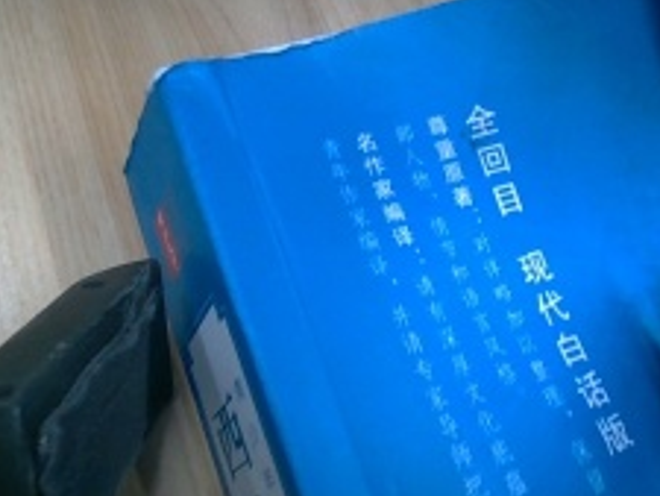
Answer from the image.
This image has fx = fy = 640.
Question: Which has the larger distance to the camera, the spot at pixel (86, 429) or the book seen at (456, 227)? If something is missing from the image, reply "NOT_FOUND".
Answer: book seen at (456, 227)

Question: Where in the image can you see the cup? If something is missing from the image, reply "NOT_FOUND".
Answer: NOT_FOUND

